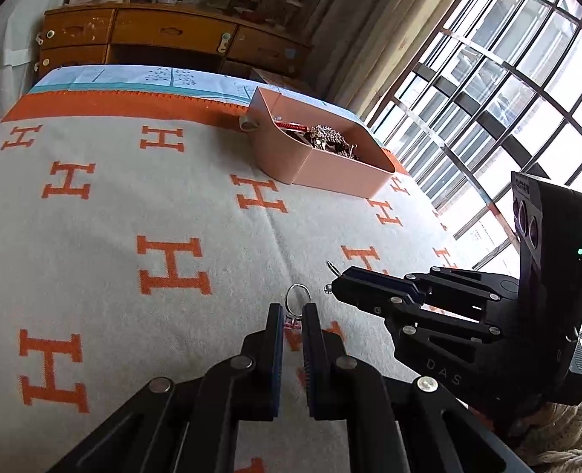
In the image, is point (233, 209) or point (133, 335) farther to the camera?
point (233, 209)

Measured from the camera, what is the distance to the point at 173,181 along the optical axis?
20.4 centimetres

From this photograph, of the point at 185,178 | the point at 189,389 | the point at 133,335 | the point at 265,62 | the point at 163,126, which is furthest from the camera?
the point at 265,62

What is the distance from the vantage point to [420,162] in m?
0.832

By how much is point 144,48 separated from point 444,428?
123.4 cm

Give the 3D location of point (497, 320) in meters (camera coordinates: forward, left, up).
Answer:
(0.108, -0.117, -0.046)

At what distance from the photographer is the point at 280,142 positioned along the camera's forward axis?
239 millimetres

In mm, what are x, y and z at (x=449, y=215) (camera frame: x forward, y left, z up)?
(738, -515, 71)

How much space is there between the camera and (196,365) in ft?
0.423

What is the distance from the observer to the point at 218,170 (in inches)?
9.37

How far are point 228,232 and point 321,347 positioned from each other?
0.442 feet

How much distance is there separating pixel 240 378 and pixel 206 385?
0.011 metres

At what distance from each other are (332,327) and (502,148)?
78.6 centimetres

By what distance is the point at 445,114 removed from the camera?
726 mm

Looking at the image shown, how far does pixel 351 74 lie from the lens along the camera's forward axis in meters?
0.752

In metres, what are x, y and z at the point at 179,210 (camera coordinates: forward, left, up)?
(0.190, 0.086, 0.021)

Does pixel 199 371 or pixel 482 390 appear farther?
pixel 199 371

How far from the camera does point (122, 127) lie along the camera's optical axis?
21.9cm

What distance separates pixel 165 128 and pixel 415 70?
40.10 inches

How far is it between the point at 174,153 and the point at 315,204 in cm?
15.1

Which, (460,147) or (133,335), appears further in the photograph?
(460,147)

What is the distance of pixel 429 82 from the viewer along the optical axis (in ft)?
2.512

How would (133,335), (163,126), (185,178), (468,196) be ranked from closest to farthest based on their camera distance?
(133,335) → (185,178) → (163,126) → (468,196)
